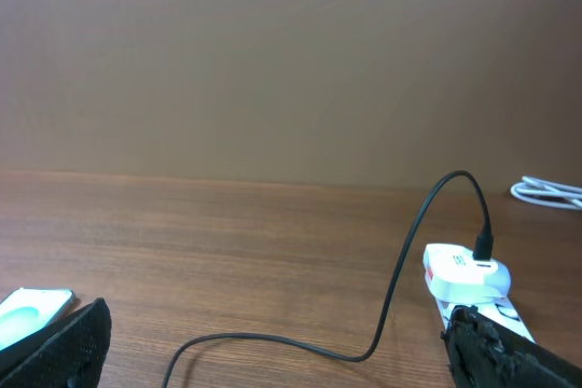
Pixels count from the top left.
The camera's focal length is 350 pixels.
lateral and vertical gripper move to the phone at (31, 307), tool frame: 24.8 cm left; 17.6 cm down
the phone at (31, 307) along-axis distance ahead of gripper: 19.3 cm
